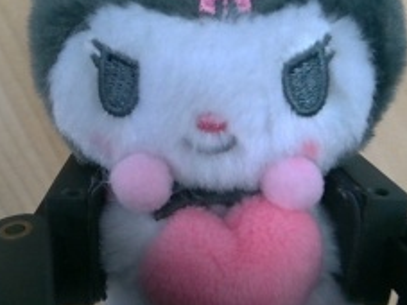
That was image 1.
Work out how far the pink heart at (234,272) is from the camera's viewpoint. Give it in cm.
The picture puts the pink heart at (234,272) at a depth of 6.9 centimeters.
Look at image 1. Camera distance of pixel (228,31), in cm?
From the lens, pixel (228,31) is about 6.9 centimeters away.
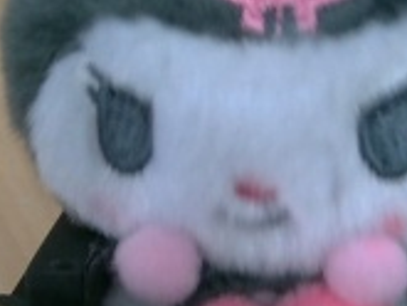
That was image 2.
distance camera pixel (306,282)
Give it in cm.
The estimated depth of pixel (306,282) from the camera is 7.3 centimeters.
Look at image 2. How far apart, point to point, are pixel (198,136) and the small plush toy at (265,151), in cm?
The distance of pixel (198,136) from the small plush toy at (265,151) is about 0.9 centimeters.
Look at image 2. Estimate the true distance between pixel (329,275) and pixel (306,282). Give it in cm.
From pixel (329,275) to pixel (306,282) it is 0.3 centimeters.
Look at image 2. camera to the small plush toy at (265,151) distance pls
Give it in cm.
The distance between the lens and the small plush toy at (265,151) is 6.9 centimeters.
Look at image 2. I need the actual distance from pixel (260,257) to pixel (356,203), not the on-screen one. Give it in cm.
Straight-line distance, pixel (260,257) to pixel (356,203): 1.5 centimeters.
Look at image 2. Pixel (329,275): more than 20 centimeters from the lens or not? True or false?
False.
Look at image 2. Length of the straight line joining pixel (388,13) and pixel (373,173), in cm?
Taking depth into account, pixel (388,13) and pixel (373,173) are 2.0 centimeters apart.
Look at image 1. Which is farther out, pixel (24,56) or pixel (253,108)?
From the camera's viewpoint, the farther of pixel (24,56) and pixel (253,108) is pixel (24,56).
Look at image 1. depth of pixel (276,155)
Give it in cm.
From where the picture was taken, pixel (276,155) is about 7.5 centimeters away.
